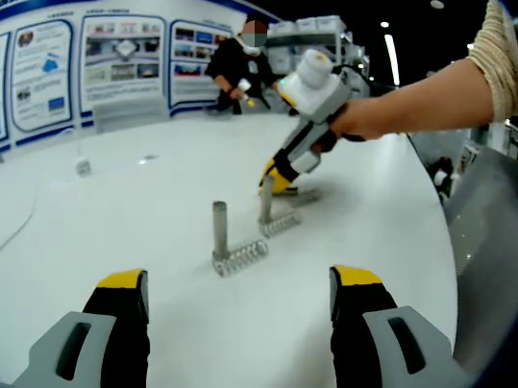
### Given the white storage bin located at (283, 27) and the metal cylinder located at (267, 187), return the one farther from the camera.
The white storage bin

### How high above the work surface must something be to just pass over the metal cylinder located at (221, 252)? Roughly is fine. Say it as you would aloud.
Fifty-nine millimetres

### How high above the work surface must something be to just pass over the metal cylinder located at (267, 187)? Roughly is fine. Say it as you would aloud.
Fifty-seven millimetres

